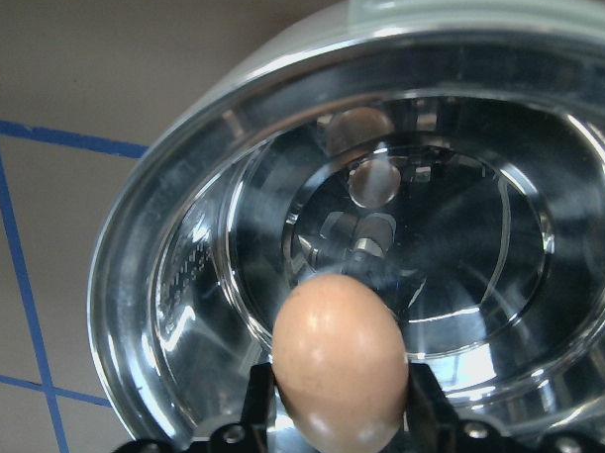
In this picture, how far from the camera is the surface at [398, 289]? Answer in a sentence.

Measured from the camera, the surface at [398, 289] is 258 mm away.

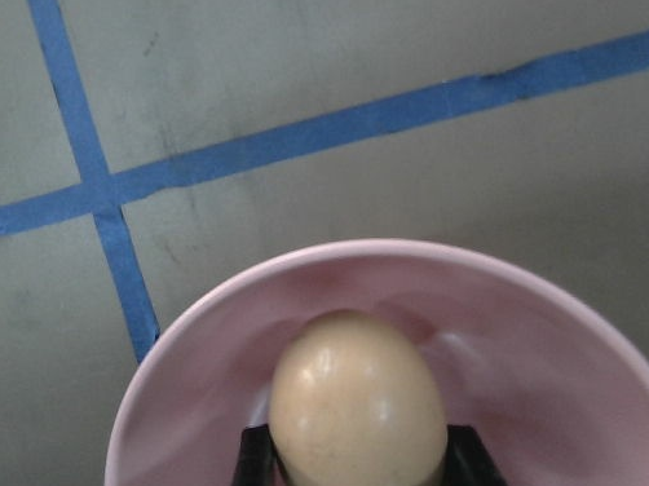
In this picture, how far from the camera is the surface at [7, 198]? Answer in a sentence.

Measured from the camera, the surface at [7, 198] is 197 mm away.

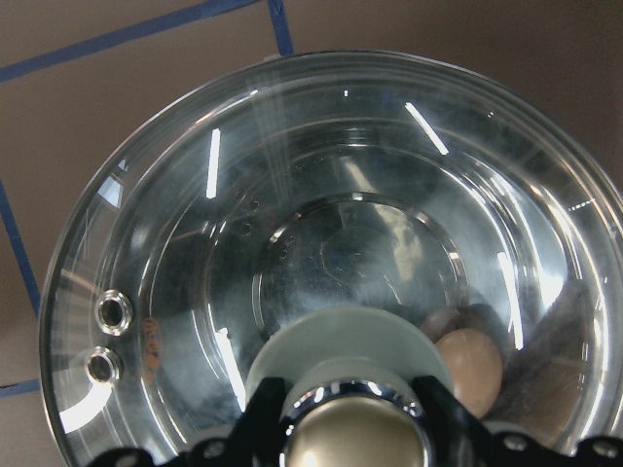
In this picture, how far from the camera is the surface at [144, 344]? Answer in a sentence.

Measured from the camera, the surface at [144, 344] is 211 mm away.

